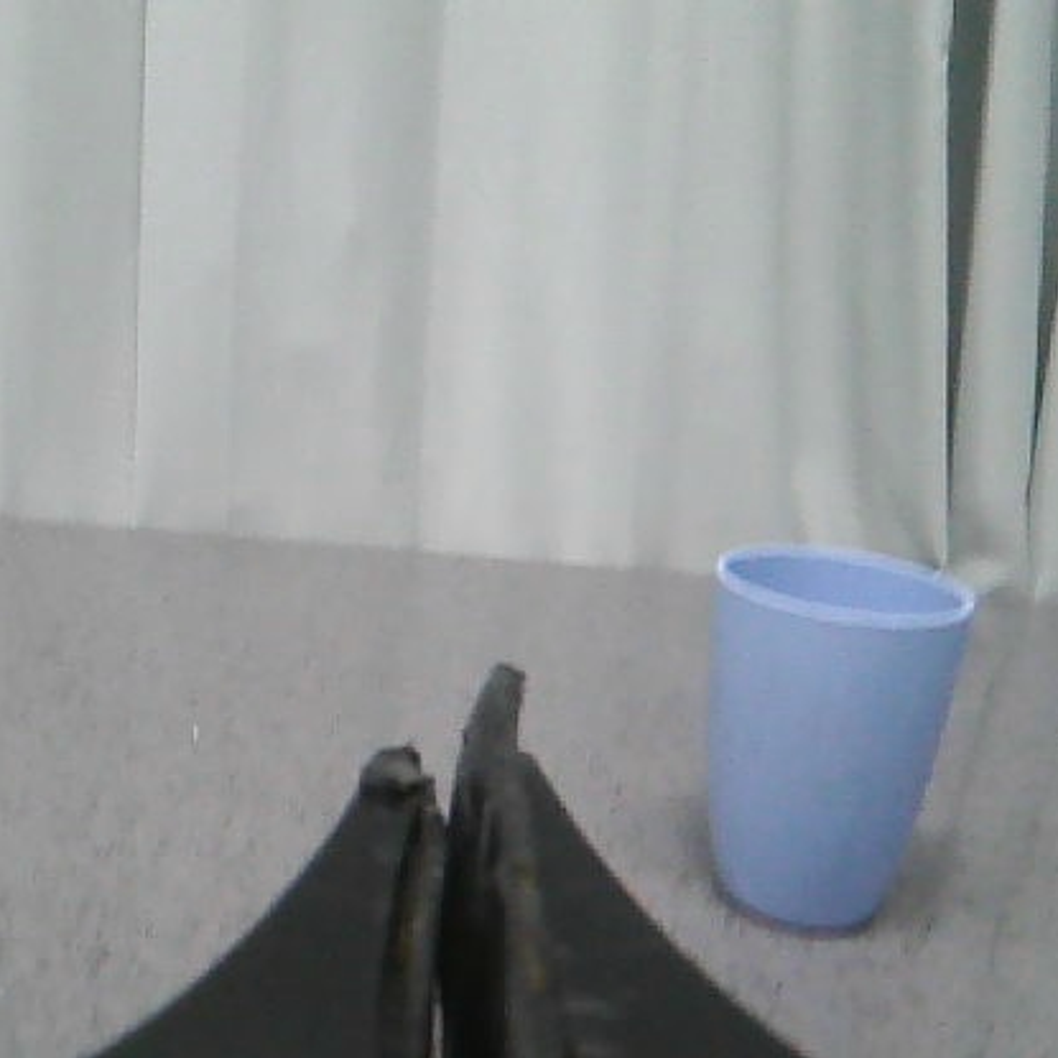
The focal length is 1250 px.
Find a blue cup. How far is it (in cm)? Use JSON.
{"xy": [840, 643], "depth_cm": 36.0}
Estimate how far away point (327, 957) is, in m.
0.08
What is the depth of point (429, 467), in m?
0.80
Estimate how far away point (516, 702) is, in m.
0.14
